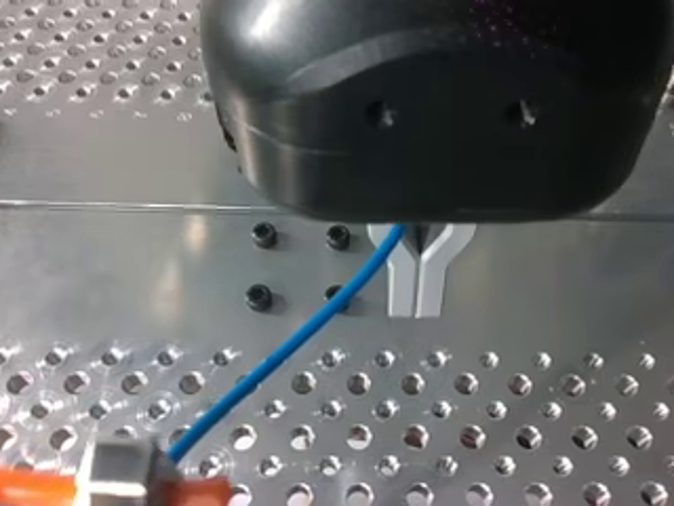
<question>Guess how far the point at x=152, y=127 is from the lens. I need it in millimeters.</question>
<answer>Approx. 305 mm</answer>
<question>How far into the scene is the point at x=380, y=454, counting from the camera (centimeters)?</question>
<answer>Approx. 21.9 cm</answer>
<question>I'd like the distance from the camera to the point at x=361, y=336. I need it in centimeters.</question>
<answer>Approx. 24.5 cm</answer>
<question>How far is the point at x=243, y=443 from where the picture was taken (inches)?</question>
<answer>Approx. 8.7 in</answer>
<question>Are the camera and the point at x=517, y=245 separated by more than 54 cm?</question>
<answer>No</answer>
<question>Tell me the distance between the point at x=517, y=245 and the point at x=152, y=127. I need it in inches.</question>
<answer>Approx. 6.9 in</answer>
